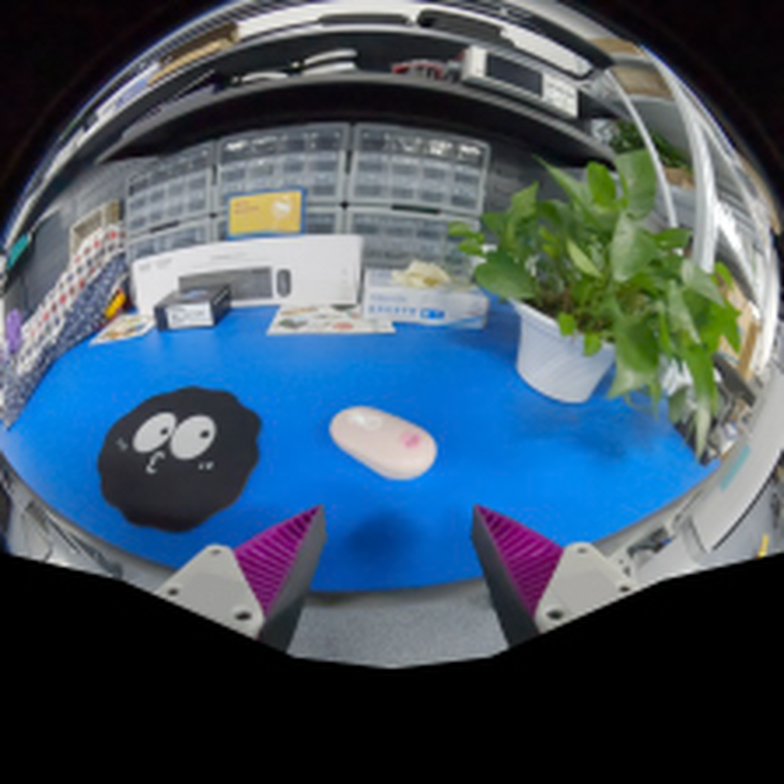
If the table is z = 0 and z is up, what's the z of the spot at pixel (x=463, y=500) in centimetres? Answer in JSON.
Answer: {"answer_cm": 0.0}
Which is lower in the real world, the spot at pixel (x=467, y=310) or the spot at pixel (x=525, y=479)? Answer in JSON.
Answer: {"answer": "spot at pixel (x=525, y=479)"}
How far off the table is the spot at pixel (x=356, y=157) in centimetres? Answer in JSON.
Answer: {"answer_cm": 30.9}
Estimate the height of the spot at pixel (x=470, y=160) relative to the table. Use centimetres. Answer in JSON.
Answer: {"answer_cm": 33.6}
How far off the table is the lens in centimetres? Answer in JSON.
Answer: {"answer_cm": 21.0}
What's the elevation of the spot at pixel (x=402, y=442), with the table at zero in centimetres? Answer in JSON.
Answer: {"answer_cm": 3.0}
